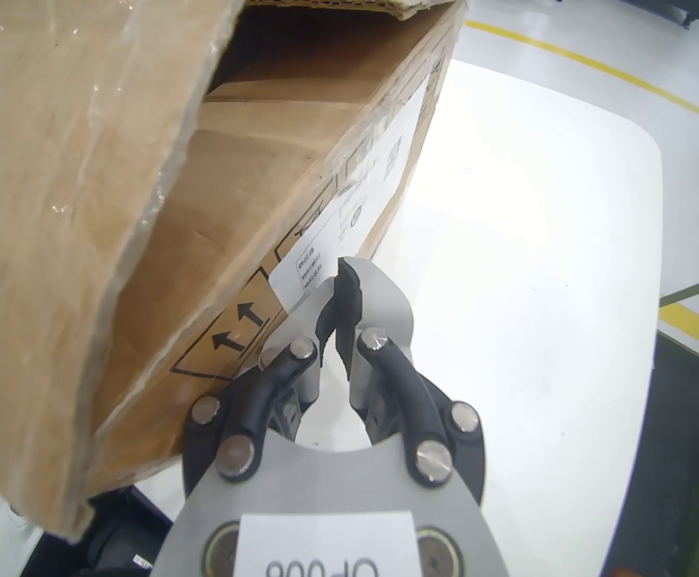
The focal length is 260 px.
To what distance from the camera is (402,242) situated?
25.0 cm

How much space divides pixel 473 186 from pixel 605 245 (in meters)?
0.139

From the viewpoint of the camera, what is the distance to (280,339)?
94mm

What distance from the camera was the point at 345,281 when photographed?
0.352 ft

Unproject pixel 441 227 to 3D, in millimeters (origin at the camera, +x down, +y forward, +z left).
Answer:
(-50, 254, -100)

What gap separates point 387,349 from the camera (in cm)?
8.0

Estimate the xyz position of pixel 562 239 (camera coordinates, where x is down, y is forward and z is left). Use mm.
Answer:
(-38, 240, -217)

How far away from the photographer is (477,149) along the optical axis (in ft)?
0.947

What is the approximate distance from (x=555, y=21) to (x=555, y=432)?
8.876ft

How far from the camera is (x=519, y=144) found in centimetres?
28.8

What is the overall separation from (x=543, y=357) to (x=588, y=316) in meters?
0.060

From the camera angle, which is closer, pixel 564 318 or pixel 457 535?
pixel 457 535

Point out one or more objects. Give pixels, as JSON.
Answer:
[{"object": "white label", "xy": [354, 180]}]

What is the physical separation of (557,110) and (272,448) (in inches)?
18.12

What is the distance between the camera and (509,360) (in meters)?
0.203

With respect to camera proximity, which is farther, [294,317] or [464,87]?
[464,87]

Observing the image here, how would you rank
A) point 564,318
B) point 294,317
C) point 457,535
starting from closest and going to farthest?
point 457,535 < point 294,317 < point 564,318

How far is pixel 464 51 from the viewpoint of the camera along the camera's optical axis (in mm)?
1416
